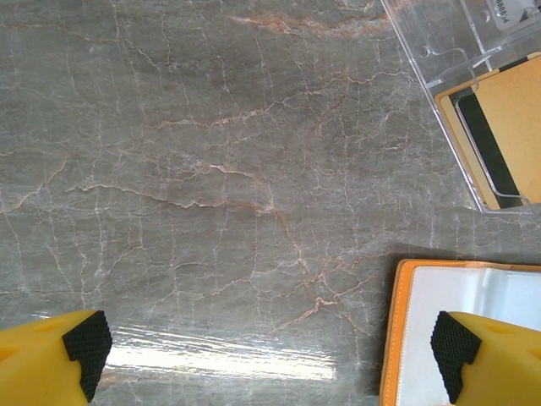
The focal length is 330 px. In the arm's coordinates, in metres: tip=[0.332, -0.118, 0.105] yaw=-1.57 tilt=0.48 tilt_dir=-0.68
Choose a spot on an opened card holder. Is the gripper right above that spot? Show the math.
Opened card holder: pixel (397, 338)
Where the gripper would land: (219, 253)
Error right in the image ≈ 0.108 m
Error up in the image ≈ -0.060 m
Image right, in the arm's axes = (cos(yaw), sin(yaw)) = (cos(-1.57), sin(-1.57)) = (0.001, -1.000)
Image up, in the arm's axes = (-sin(yaw), cos(yaw)) = (1.000, 0.001)
Move = error right × image right + error up × image up = 0.108 × (0.001, -1.000) + (-0.060) × (1.000, 0.001) = (-0.060, -0.108) m
Goal = tip + move = (0.332, -0.118) + (-0.060, -0.108) = (0.272, -0.226) m
Length of the move = √((-0.060)² + (-0.108)²) = 0.124 m
Lined up (within 0.02 m)? 0.124 ≥ 0.02, so no
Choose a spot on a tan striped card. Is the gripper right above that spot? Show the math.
Tan striped card: pixel (504, 127)
Where the gripper would land: (219, 253)
Error right in the image ≈ 0.162 m
Error up in the image ≈ 0.069 m
Image right, in the arm's axes = (cos(yaw), sin(yaw)) = (cos(-1.57), sin(-1.57)) = (0.001, -1.000)
Image up, in the arm's axes = (-sin(yaw), cos(yaw)) = (1.000, 0.001)
Move = error right × image right + error up × image up = 0.162 × (0.001, -1.000) + 0.069 × (1.000, 0.001) = (0.069, -0.162) m
Goal = tip + move = (0.332, -0.118) + (0.069, -0.162) = (0.401, -0.280) m
Length of the move = √(0.069² + (-0.162)²) = 0.176 m
Lined up (within 0.02 m)? 0.176 ≥ 0.02, so no
